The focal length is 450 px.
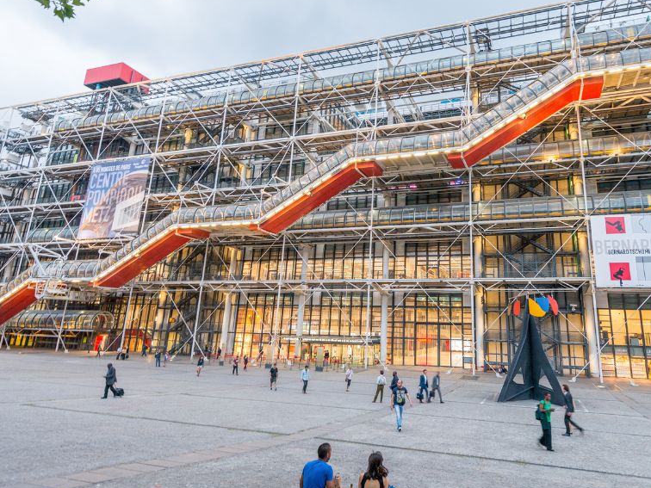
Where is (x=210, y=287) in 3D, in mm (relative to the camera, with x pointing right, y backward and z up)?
(-7535, -32520, -2791)

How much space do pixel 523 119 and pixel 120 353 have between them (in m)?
26.5

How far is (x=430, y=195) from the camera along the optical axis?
2780 centimetres

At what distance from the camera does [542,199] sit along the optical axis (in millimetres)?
21905

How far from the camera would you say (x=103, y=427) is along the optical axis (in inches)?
406

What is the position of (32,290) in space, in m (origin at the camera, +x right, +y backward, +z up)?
(-17.66, -31.11, -2.67)

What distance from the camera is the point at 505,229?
23849mm

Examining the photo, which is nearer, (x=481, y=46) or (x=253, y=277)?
(x=481, y=46)

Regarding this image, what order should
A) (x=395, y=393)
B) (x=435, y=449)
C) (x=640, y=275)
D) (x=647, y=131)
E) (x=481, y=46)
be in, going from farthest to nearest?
(x=481, y=46) → (x=647, y=131) → (x=640, y=275) → (x=395, y=393) → (x=435, y=449)

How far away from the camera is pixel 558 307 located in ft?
74.9

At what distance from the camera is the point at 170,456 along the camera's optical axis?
797 centimetres

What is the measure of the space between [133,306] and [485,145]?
95.1 ft

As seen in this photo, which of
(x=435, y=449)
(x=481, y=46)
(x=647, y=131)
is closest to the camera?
(x=435, y=449)

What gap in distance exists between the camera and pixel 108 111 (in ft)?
129

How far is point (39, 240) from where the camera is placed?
37.0 m

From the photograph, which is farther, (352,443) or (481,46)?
(481,46)

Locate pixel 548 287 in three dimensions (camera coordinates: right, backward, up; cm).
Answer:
(1216, -2317, -239)

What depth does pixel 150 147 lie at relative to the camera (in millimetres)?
35614

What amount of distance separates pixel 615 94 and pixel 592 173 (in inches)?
179

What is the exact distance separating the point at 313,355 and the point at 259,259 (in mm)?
7684

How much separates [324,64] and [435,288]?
1654cm

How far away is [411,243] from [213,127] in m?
17.7
